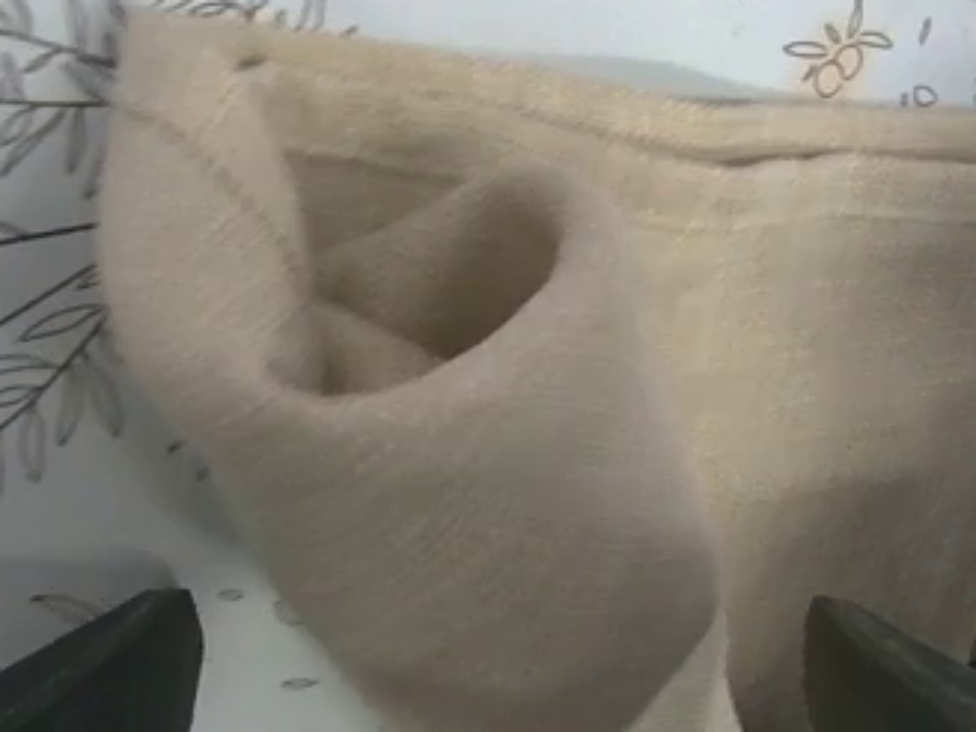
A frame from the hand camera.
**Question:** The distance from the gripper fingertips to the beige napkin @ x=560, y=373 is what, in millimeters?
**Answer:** Something like 39 millimeters.

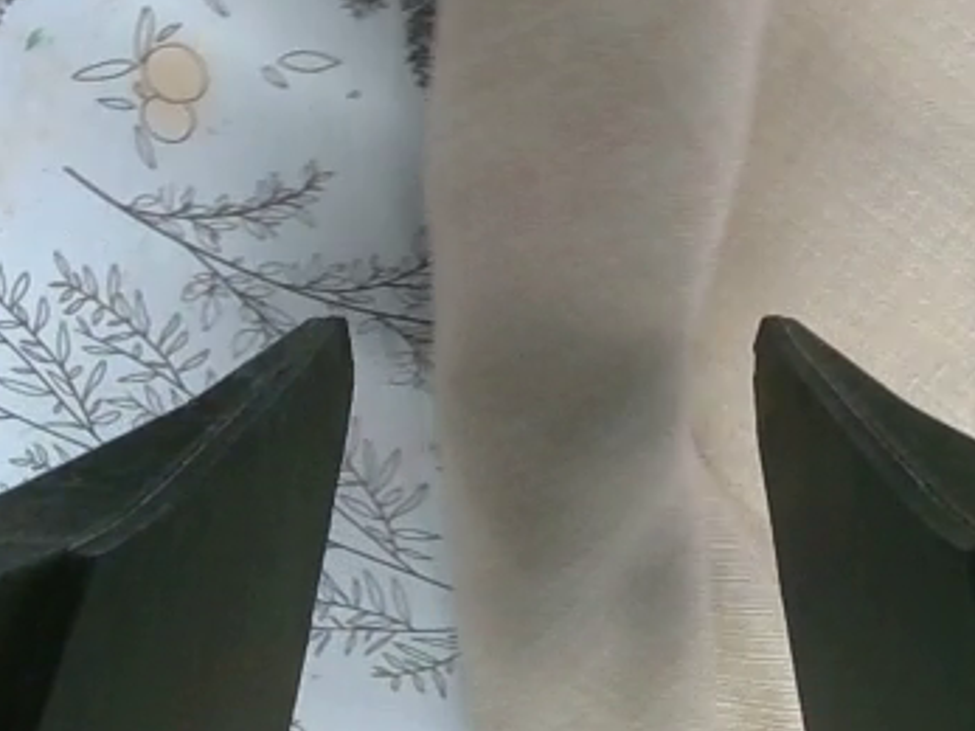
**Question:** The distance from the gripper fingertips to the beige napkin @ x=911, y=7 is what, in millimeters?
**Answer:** Something like 81 millimeters.

